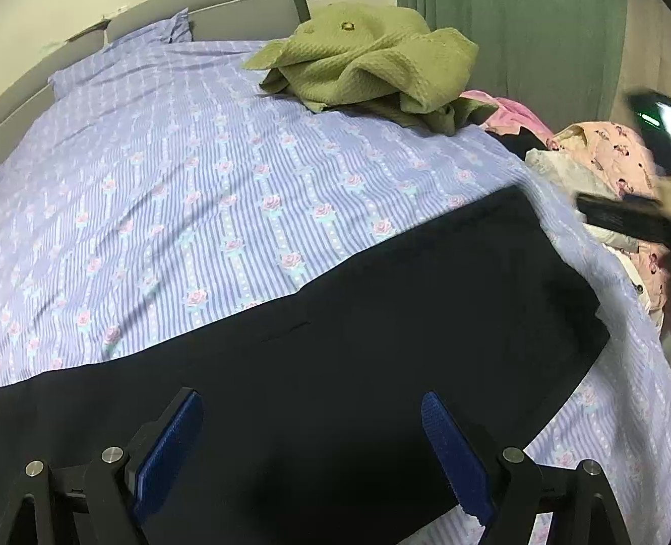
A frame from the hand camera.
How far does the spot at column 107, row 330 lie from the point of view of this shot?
It's about 10.1 inches away.

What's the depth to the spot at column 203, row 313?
10.7 inches.

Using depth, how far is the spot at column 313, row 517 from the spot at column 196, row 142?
Somewhere around 21.5 inches.

